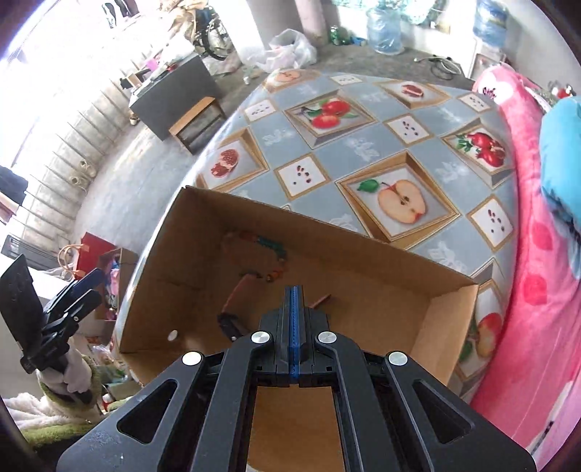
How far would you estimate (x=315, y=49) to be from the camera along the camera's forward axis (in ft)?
3.807

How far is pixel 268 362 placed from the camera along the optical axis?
6.6 centimetres

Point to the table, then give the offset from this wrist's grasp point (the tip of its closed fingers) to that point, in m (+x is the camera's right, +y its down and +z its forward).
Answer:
[364, 145], offset (0.103, -0.181, 0.185)

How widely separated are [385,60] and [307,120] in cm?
147.2

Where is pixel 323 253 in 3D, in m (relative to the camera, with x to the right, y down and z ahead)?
(0.028, 0.015, 0.232)

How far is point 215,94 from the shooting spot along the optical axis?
1205mm

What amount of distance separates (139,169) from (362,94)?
4.891 ft

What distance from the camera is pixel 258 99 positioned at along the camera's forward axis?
1.344ft

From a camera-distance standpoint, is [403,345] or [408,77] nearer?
[403,345]

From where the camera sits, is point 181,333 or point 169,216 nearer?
point 169,216

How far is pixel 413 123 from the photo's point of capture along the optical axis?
0.312m

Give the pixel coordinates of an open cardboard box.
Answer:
[364, 261]

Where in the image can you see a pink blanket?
(536, 291)

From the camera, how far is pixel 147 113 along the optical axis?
1003mm

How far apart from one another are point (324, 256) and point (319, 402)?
173 mm

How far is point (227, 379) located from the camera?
52 mm

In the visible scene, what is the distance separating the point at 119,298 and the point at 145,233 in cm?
38.3

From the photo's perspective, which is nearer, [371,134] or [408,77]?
[371,134]

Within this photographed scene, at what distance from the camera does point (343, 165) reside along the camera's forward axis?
30.8cm

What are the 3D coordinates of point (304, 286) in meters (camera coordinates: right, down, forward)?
(0.009, 0.055, 0.255)
